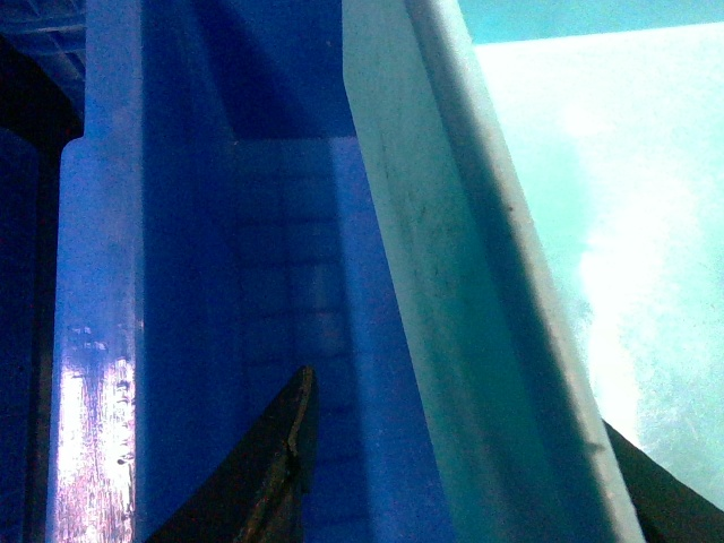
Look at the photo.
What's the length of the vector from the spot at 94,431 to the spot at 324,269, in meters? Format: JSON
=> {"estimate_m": 0.192}
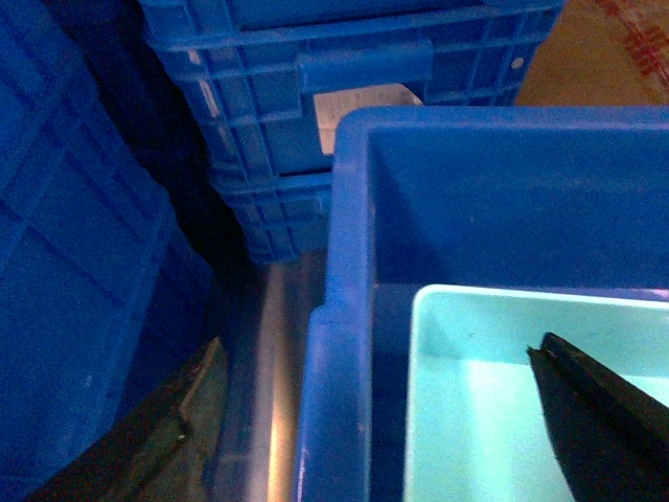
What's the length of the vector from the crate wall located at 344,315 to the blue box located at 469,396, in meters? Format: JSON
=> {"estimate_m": 0.174}
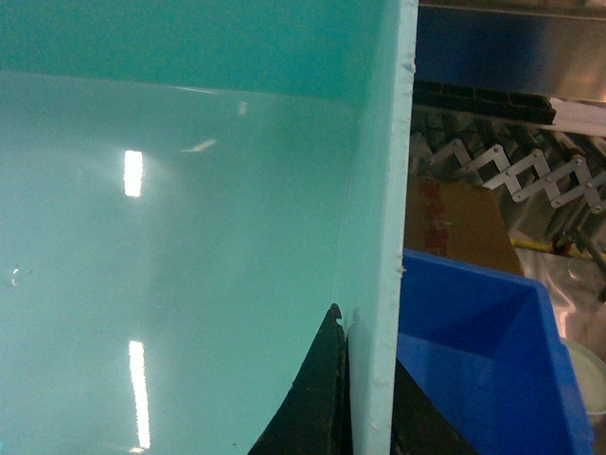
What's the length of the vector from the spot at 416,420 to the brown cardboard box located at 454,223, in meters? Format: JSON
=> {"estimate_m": 0.979}
